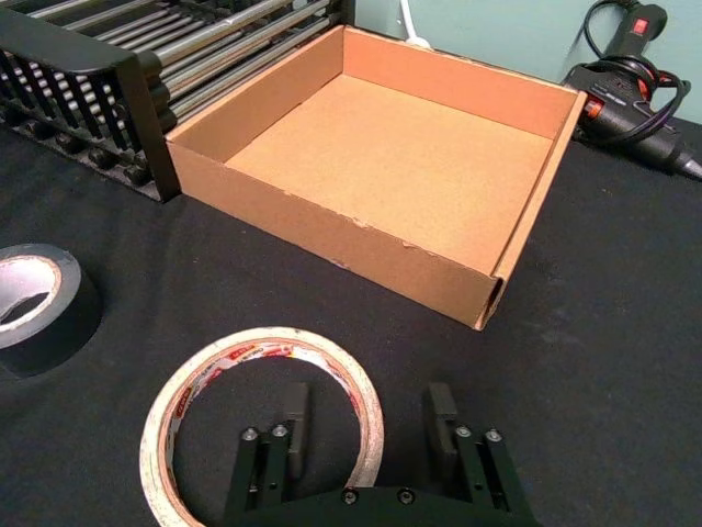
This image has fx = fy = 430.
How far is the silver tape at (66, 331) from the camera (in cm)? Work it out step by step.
Physical size: about 5.8 cm
Opposite edges: (51, 245), (51, 369)
Size in pixels = 369 - 245 = 124 px
Distance from the camera = focal length * physical size / size in pixels = 430 * 5.8 / 124 = 20.1 cm
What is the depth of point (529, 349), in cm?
20.6
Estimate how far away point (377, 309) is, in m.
0.218
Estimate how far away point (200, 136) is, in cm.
26.0
